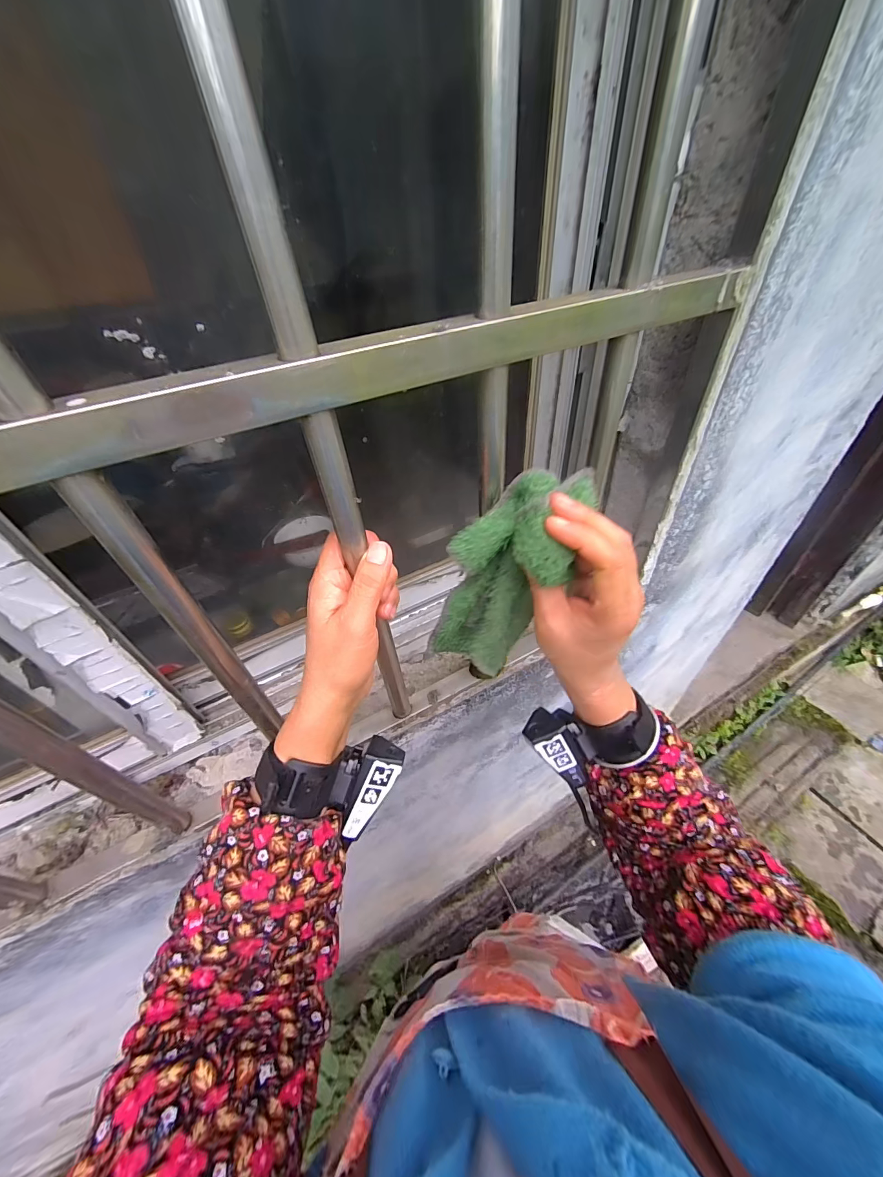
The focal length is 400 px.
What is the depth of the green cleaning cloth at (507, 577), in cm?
29.2
